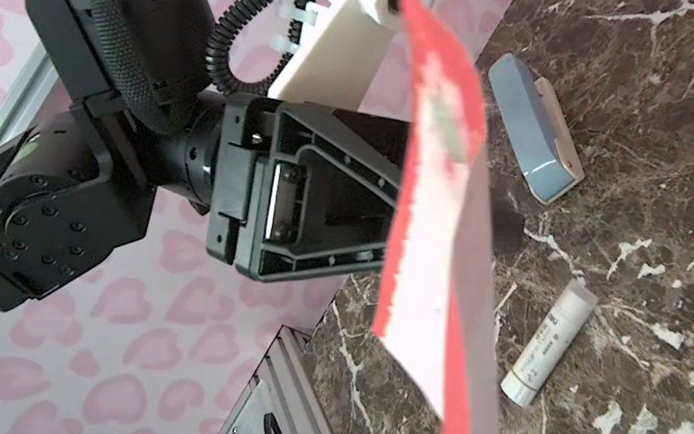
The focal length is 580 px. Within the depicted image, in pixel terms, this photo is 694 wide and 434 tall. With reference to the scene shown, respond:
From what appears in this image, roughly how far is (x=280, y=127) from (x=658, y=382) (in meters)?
0.30

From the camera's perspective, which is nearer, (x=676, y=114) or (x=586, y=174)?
(x=676, y=114)

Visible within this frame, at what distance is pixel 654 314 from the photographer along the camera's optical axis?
1.234ft

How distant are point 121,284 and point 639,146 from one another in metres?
0.61

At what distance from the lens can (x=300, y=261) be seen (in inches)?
8.89

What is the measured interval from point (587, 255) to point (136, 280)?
1.806ft

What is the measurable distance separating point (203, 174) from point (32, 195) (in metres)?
0.08

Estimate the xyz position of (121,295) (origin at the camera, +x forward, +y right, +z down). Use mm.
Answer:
(768, -263, 86)

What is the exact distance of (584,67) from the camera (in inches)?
21.26

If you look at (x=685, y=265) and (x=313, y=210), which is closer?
(x=313, y=210)

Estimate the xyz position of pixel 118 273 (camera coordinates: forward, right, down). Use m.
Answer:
(0.758, -0.263, 0.061)

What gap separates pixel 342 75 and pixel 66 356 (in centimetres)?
66.2

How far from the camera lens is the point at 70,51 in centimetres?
28.0

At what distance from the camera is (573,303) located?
1.353 feet

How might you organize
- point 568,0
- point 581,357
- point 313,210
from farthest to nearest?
point 568,0
point 581,357
point 313,210

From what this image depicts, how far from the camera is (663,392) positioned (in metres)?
0.35

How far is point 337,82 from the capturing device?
0.24m

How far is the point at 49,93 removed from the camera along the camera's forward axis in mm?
657

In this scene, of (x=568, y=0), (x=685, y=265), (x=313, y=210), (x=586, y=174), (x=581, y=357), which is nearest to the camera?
(x=313, y=210)

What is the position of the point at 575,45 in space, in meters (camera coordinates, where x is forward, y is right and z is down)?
(0.563, 0.240, -0.168)

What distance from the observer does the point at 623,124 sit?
467 millimetres

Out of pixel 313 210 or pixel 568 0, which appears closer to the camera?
pixel 313 210

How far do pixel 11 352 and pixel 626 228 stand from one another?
0.69 m
